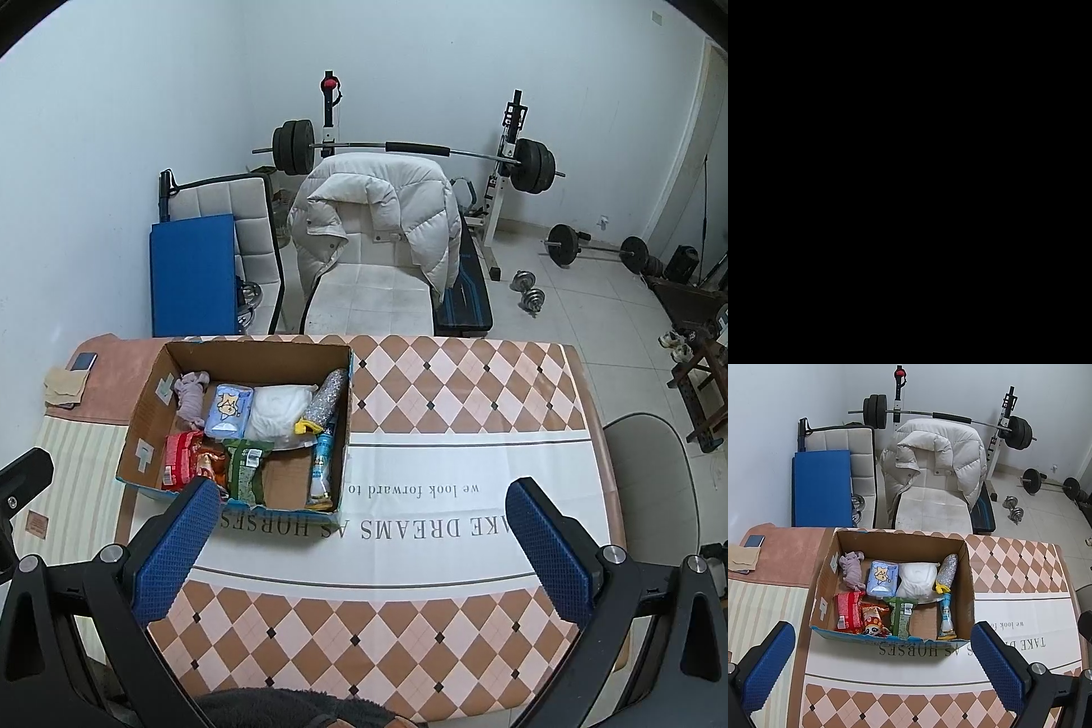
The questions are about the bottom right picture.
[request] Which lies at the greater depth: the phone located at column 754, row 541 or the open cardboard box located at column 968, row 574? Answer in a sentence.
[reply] The phone is deeper.
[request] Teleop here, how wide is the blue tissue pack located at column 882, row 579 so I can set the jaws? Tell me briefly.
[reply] About 7.4 cm across.
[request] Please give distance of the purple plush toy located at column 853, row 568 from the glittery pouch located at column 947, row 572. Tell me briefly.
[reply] Around 23.4 cm, point to point.
